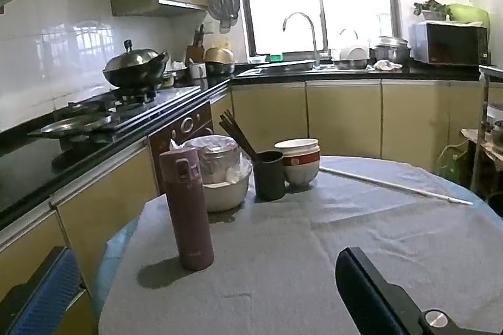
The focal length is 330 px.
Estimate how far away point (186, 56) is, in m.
2.274
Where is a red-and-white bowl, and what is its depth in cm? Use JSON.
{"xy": [300, 158], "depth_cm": 79.0}
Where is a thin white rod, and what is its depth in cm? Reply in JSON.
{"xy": [395, 185], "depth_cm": 74.9}
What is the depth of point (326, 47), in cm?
215.3
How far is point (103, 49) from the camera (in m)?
1.680
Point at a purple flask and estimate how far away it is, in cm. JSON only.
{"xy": [189, 207], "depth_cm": 54.3}
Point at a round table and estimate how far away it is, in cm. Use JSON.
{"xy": [314, 328], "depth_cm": 40.8}
